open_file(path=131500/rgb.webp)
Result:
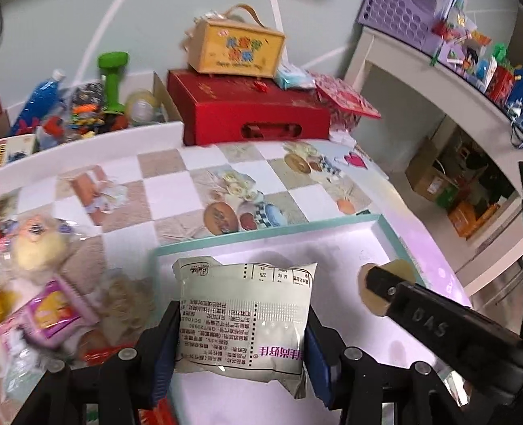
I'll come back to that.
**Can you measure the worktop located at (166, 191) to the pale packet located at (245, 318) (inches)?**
Approximately 9.4 inches.

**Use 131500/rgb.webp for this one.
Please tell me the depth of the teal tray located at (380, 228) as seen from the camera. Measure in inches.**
Its depth is about 12.7 inches.

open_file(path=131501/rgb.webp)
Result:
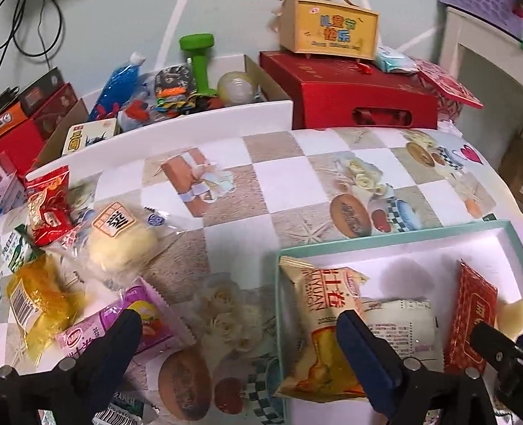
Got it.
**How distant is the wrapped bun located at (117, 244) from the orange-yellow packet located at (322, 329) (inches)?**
Roughly 5.8 inches in a straight line.

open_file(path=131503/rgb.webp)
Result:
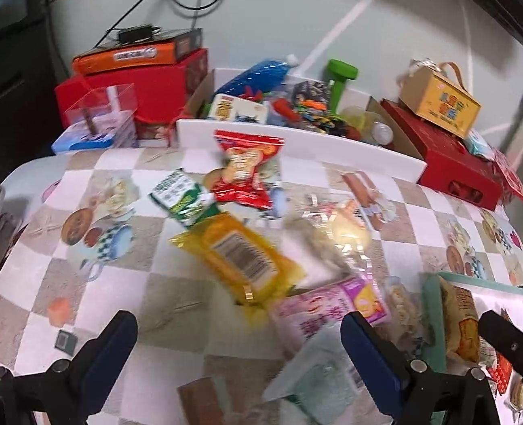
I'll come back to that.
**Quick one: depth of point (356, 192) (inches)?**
12.3 inches, roughly.

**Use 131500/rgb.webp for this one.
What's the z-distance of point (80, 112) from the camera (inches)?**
About 15.5 inches.

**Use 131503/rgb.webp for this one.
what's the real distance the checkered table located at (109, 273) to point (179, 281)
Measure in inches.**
Approximately 2.8 inches.

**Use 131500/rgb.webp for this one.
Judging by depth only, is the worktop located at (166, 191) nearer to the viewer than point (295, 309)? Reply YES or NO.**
NO

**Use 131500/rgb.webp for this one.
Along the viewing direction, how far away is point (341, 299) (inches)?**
I'd say 9.9 inches.

